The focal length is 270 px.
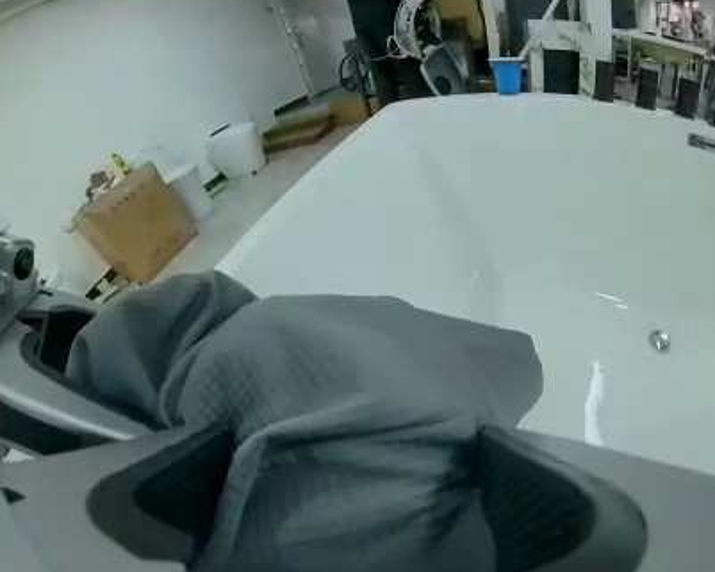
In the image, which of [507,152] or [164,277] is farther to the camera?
[164,277]

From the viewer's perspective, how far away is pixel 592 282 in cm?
54.6

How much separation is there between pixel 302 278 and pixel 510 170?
502 mm

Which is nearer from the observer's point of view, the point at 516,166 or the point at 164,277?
the point at 516,166

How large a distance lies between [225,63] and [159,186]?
79.04 inches

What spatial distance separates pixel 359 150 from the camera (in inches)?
17.07

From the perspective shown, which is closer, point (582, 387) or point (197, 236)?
point (582, 387)

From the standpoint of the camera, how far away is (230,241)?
1.603 meters

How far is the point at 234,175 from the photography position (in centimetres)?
253.9

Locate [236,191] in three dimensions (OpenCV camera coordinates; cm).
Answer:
(-109.9, -86.7, 226.5)

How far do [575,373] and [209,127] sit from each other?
10.898 feet

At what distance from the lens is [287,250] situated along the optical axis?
1.018ft

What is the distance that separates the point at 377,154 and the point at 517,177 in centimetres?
31.3

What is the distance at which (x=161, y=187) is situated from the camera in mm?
1501

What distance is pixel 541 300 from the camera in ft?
1.964

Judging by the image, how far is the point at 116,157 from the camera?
1.414 m

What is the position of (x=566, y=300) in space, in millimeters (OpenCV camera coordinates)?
(525, 32, 581)

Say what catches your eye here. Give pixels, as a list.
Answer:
- cloth [339,460]
